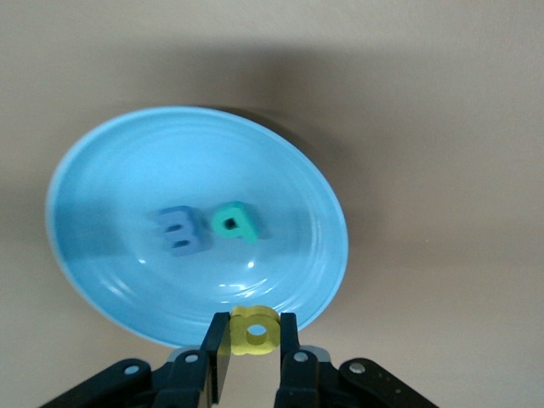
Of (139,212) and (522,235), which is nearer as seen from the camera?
(139,212)

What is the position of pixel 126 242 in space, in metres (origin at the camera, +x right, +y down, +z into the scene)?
(-0.105, 0.025, 0.231)

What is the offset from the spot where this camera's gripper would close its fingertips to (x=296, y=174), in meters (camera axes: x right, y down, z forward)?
(0.023, -0.082, 0.036)

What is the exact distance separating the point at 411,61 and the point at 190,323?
0.790 feet

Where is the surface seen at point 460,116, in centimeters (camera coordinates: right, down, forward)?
(11.4, -5.6, 20.0)

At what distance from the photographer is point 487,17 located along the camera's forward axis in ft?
0.572

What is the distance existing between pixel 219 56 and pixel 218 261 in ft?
0.448

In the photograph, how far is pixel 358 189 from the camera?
22.3cm

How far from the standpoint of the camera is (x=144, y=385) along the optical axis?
0.107 m

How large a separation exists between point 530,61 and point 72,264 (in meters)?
0.311

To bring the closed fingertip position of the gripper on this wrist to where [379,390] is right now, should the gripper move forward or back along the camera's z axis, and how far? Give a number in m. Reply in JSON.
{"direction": "back", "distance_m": 0.067}

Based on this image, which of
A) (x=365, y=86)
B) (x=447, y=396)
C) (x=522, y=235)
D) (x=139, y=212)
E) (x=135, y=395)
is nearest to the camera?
(x=135, y=395)

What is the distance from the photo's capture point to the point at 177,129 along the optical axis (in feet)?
0.616

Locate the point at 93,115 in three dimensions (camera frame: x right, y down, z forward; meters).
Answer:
(-0.110, -0.057, 0.200)

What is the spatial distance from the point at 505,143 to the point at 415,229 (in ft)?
0.257

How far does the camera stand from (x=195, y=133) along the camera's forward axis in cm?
19.0

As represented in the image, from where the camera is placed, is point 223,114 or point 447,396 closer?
point 223,114

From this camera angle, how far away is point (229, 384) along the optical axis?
1.063ft

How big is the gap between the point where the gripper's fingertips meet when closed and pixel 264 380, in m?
0.193

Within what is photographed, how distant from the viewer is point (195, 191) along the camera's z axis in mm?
214

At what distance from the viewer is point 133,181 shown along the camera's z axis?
208mm

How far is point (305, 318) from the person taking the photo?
0.249 m

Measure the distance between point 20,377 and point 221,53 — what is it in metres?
0.365

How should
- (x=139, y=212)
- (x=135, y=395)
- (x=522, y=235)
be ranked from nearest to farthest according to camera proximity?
(x=135, y=395) → (x=139, y=212) → (x=522, y=235)

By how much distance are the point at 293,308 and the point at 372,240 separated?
78 millimetres

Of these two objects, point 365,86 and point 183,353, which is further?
point 365,86

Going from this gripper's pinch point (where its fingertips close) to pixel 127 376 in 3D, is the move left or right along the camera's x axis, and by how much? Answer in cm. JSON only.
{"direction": "left", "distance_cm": 3.7}
